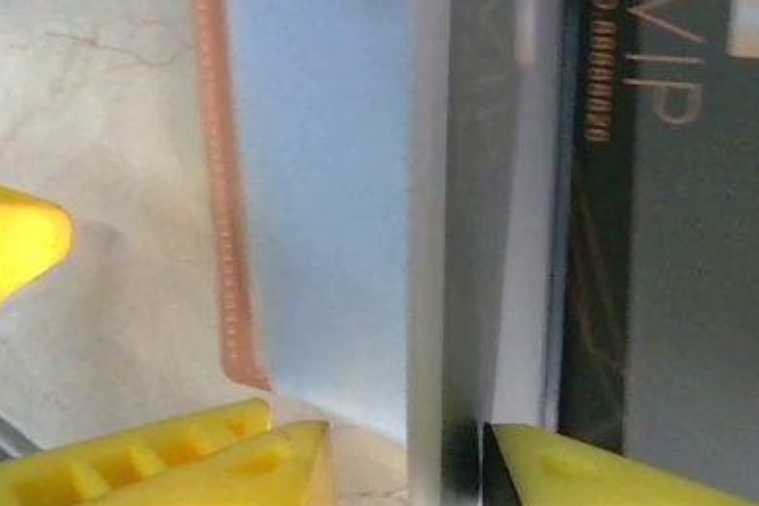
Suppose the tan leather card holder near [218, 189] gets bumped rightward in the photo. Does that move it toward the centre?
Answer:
yes
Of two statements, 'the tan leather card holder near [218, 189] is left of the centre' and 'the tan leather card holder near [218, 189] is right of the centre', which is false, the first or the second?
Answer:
the second
